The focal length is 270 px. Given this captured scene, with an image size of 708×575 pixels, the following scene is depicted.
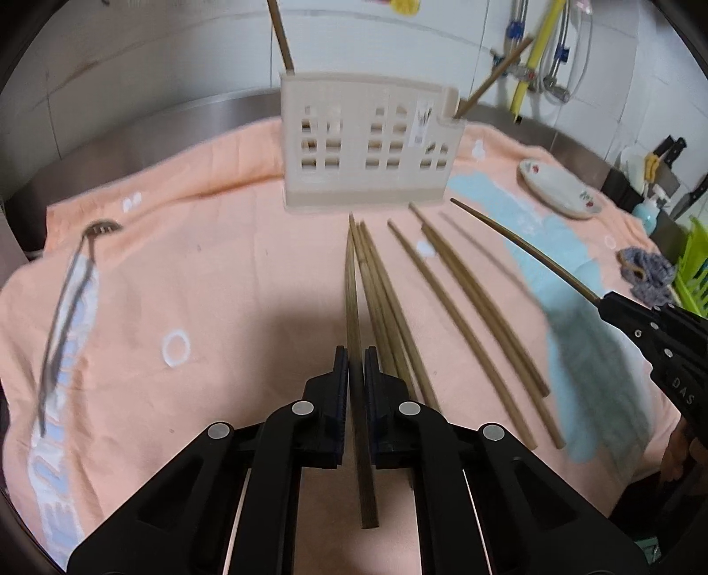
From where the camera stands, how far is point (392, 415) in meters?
0.078

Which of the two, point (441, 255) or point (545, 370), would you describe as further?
point (441, 255)

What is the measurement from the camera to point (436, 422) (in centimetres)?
7.1

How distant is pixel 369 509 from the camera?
0.349 feet

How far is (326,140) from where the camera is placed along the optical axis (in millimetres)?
220

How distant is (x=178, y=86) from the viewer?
209 mm

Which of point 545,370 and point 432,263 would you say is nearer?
point 545,370

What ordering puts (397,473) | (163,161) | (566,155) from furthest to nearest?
(566,155) → (163,161) → (397,473)

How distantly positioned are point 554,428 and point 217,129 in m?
0.439

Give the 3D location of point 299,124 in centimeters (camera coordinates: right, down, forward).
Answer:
(-4.9, -14.0, 20.3)

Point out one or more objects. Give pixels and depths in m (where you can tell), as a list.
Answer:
- fork (71, 282)
- small plate (560, 188): 0.405 m
- peach towel (200, 282): 0.196 m
- cream utensil holder (369, 145): 0.231 m
- single wooden chopstick (354, 318): 0.186 m
- darker chopstick (523, 245)

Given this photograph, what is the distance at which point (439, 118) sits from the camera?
8.76 inches

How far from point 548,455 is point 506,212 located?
0.304 m

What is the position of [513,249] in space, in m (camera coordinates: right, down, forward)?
(0.179, -0.042, 0.270)

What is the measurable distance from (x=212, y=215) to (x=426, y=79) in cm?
36.3

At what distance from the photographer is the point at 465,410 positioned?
151 mm

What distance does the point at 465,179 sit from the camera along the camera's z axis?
0.375m

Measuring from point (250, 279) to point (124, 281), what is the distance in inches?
5.27
